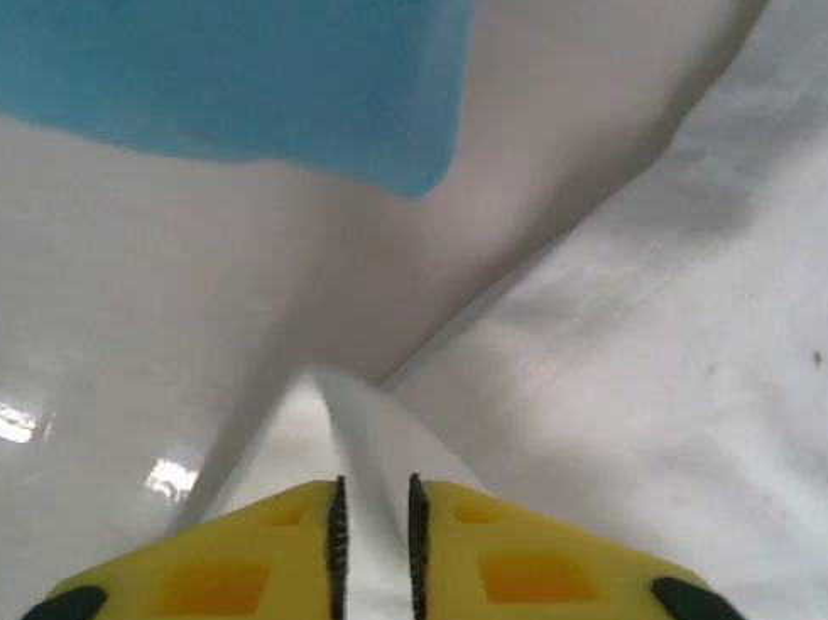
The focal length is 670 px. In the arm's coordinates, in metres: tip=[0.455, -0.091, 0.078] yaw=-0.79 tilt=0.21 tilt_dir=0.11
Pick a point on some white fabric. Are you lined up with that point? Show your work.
White fabric: pixel (683, 389)
Where the gripper would land: (354, 403)
Error right in the picture ≈ 0.082 m
Error up in the picture ≈ -0.015 m (measured parallel to the ground, though from here the point appears above the landing spot)
Picture right, in the arm's axes = (cos(yaw), sin(yaw)) = (cos(-0.79), sin(-0.79)) = (0.704, -0.710)
Picture up, in the arm's axes = (-sin(yaw), cos(yaw)) = (0.710, 0.704)
Move = error right × picture right + error up × picture up = 0.082 × (0.704, -0.710) + (-0.015) × (0.710, 0.704) = (0.047, -0.069) m
Target = tip + move = (0.455, -0.091) + (0.047, -0.069) = (0.502, -0.160) m
Length of the move = √(0.047² + (-0.069)²) = 0.083 m
Lined up (within 0.02 m)? 0.083 ≥ 0.02, so no
